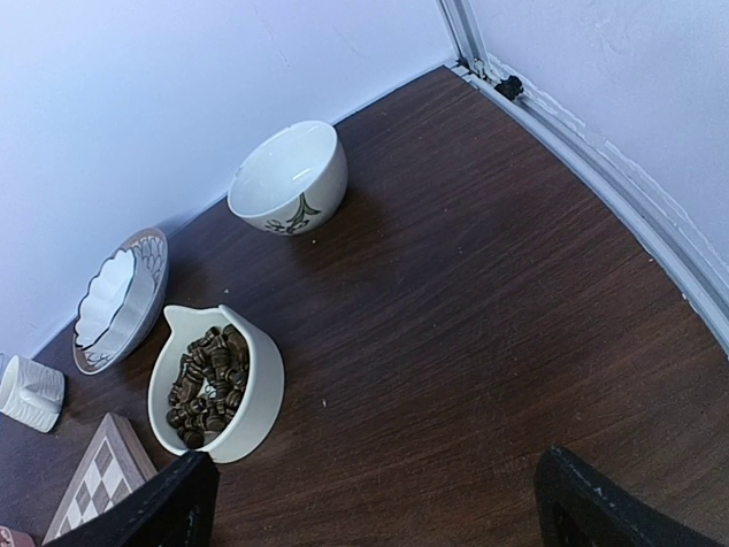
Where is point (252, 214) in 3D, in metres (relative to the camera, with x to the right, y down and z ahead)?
(-0.102, -0.054, 0.343)

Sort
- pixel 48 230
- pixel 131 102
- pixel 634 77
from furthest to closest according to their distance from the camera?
1. pixel 48 230
2. pixel 131 102
3. pixel 634 77

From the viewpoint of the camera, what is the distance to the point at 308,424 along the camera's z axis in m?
0.264

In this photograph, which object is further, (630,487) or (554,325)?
(554,325)

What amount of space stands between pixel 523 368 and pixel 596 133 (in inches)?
9.72

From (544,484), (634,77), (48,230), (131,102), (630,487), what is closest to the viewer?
(544,484)

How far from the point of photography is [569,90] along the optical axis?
313mm

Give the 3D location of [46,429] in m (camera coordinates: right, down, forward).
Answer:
(-0.471, 0.231, 0.412)

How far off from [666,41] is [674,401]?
0.219 meters

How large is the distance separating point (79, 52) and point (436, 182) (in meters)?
0.423

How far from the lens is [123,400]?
14.63 inches

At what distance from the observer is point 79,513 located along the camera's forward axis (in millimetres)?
283

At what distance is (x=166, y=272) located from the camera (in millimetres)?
395

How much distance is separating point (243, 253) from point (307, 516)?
269 millimetres

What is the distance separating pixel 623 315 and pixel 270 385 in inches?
9.74

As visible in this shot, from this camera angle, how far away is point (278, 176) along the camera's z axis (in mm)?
372

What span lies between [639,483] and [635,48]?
0.910 feet

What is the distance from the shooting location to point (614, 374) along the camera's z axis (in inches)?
7.53

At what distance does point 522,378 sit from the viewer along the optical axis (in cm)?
21.7

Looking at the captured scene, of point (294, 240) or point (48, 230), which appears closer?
point (294, 240)

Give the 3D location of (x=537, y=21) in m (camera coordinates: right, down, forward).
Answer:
(0.161, -0.236, 0.287)

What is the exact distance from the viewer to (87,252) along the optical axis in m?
0.499

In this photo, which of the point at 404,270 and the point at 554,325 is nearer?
the point at 554,325
